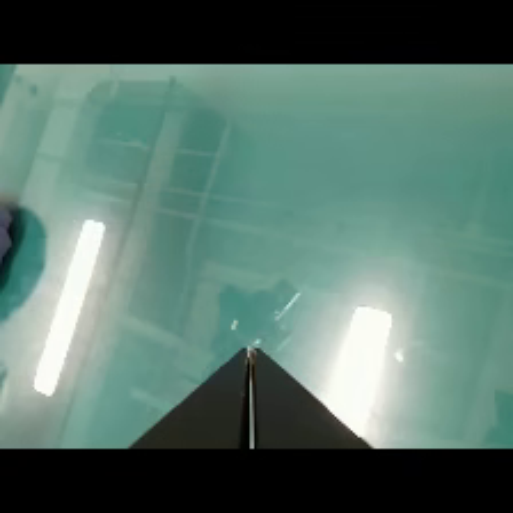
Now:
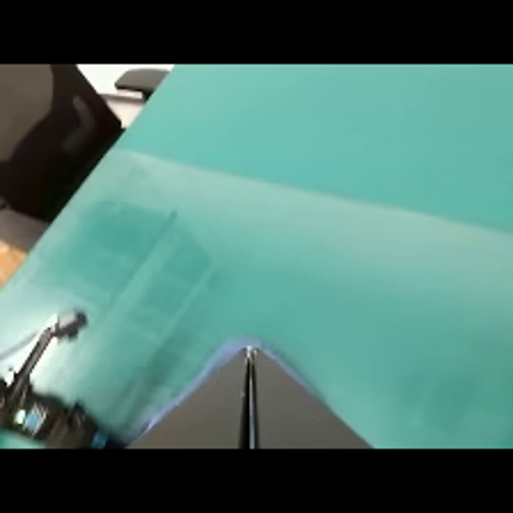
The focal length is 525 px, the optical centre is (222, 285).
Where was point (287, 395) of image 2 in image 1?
on the gripper
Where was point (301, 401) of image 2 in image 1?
on the gripper
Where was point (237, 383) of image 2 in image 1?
on the gripper
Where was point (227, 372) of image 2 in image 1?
on the gripper
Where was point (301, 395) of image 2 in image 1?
on the gripper
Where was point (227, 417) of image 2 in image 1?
on the gripper
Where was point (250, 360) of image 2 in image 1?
on the gripper
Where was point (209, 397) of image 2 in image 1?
on the gripper
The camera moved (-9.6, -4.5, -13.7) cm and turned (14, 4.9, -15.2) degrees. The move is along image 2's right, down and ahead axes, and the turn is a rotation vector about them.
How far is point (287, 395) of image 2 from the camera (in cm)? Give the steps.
In image 1: it moves with the camera, so can't triangulate
Depth ≈ 13.2 cm
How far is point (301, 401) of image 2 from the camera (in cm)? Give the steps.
In image 1: it moves with the camera, so can't triangulate
Depth ≈ 12.8 cm
